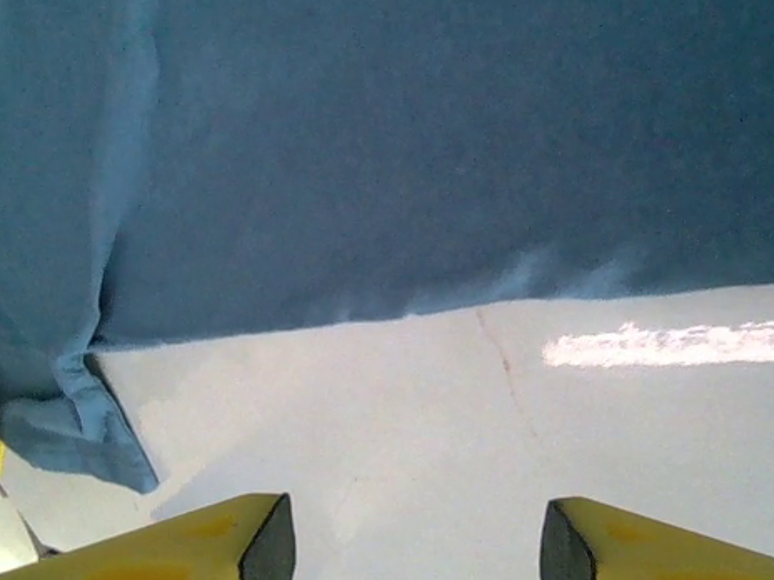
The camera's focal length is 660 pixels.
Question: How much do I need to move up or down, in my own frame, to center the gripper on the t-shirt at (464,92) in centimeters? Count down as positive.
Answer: -4.6

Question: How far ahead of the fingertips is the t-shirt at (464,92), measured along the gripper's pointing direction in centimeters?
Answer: 8.4

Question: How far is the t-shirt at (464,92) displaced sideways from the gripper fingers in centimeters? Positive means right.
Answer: +1.0

